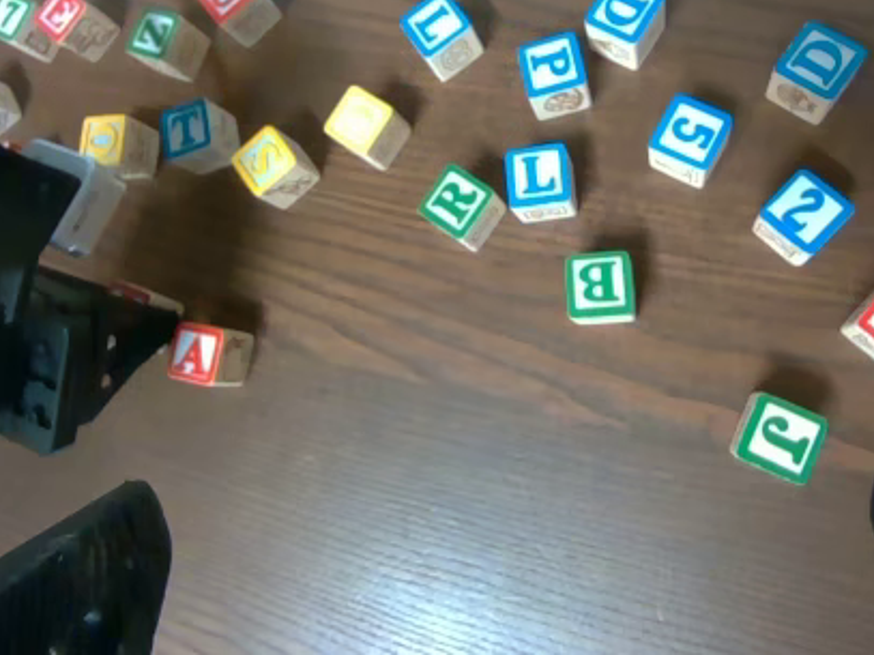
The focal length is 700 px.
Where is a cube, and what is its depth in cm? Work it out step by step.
Pixel: (806, 213)
Edge pixels: (776, 193), (828, 241)
Span in the image = √((828 - 776)² + (241 - 193)²) = 71 px
Real span ≈ 3.0 cm
Distance = focal length · real span / span in the image = 700 · 3.0 / 71 = 29.6 cm
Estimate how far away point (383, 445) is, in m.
0.364
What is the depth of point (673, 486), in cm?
32.8
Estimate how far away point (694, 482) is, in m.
0.326
